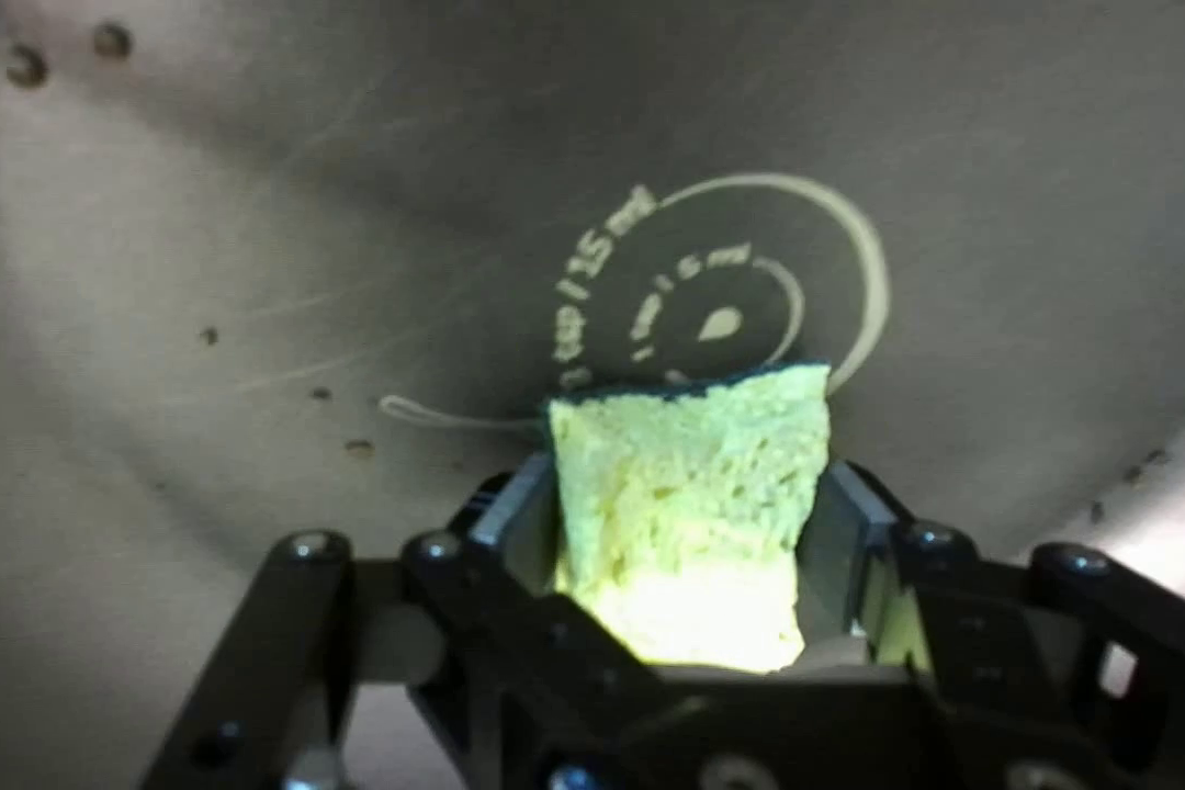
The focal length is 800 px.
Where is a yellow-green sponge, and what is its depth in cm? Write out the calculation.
Pixel: (697, 484)
Opposite edges: (563, 528), (808, 517)
Size in pixels = sqrt((808 - 563)^2 + (528 - 517)^2) = 245 px
True size: about 4.6 cm
Distance = focal length * true size / size in pixels = 800 * 4.6 / 245 = 15.0 cm
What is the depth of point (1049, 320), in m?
0.155
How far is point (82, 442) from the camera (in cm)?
15.2
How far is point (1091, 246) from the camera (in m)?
0.146
